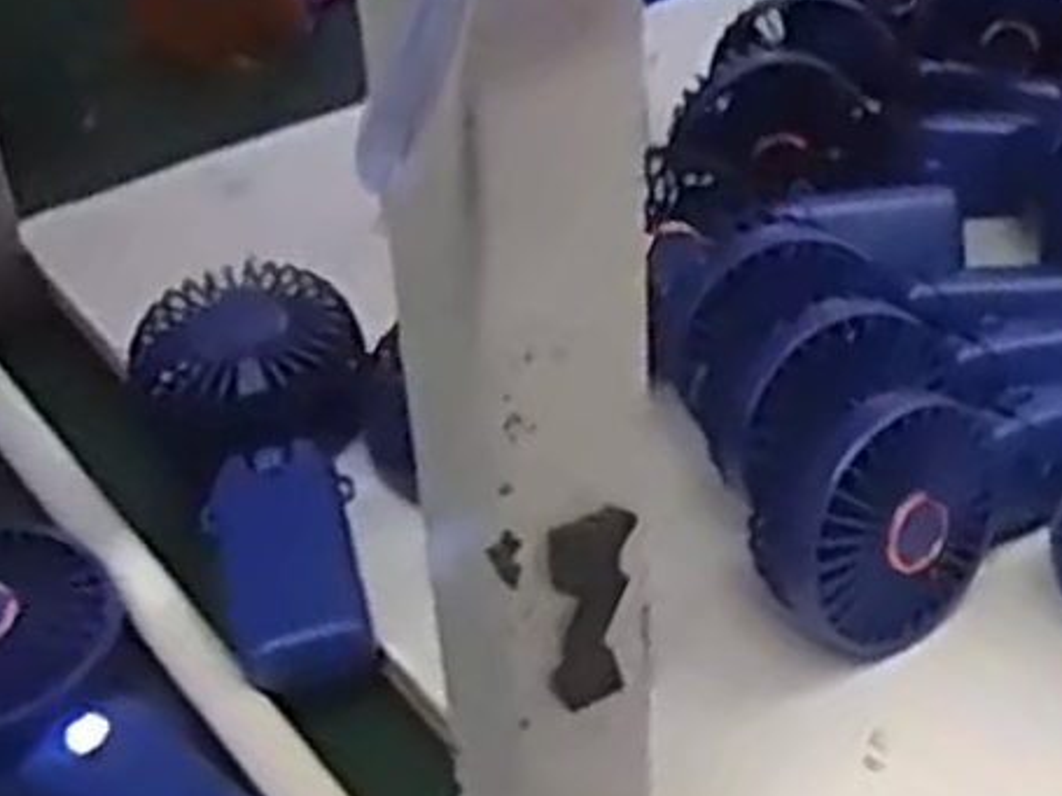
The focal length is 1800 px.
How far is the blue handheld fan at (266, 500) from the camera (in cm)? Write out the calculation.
Opposite edges: (207, 274), (366, 676)
True size ≈ 15.9 cm
Apparent size = √((366 − 207)² + (676 − 274)²) = 432 px
Distance from the camera = focal length × true size / apparent size = 1800 × 15.9 / 432 = 66.2 cm
